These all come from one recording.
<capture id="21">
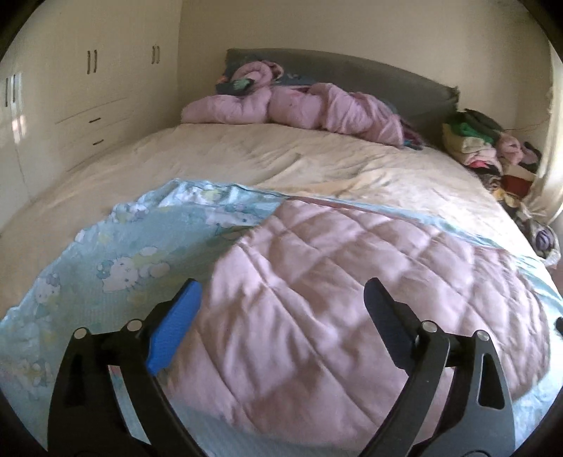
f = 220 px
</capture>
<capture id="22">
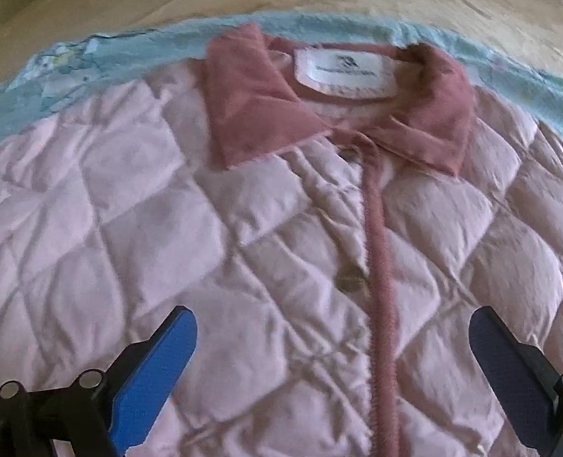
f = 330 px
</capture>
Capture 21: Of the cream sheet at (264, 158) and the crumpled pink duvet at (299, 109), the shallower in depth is the cream sheet.
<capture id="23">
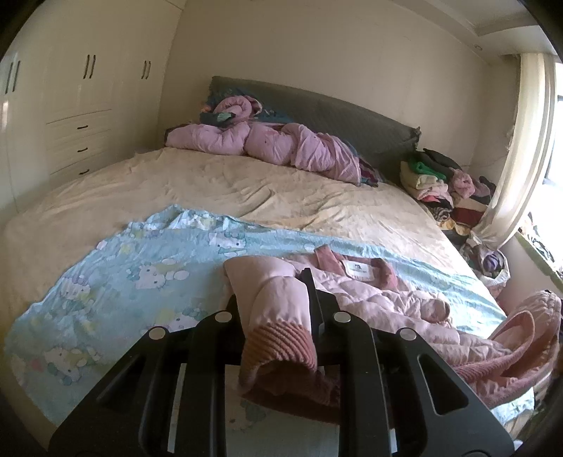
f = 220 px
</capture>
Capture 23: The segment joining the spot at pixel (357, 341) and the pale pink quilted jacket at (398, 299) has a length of 15.2 inches.
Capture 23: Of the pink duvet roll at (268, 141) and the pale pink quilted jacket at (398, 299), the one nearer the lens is the pale pink quilted jacket.
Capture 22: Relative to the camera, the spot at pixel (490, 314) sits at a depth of 3.4 inches.
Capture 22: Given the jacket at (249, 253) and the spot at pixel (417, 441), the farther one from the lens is the jacket at (249, 253).
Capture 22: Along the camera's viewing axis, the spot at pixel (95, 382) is 2.7 inches out.
